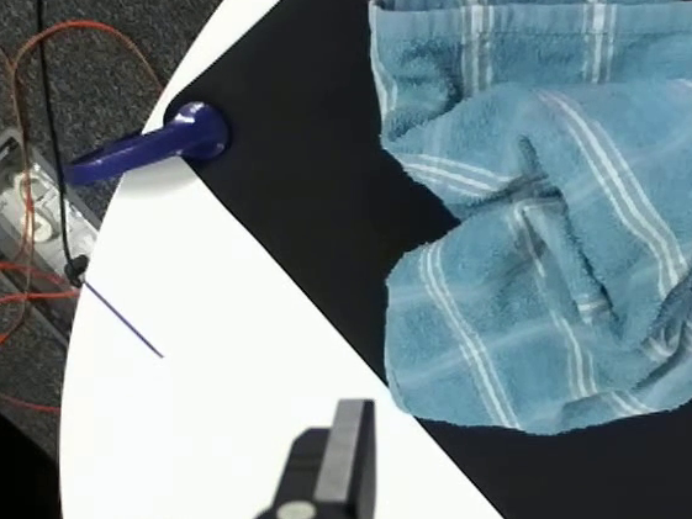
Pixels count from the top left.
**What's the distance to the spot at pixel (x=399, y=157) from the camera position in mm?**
429 mm

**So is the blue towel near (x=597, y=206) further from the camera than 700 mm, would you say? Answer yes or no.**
no

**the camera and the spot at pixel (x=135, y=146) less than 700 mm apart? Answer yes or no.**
yes

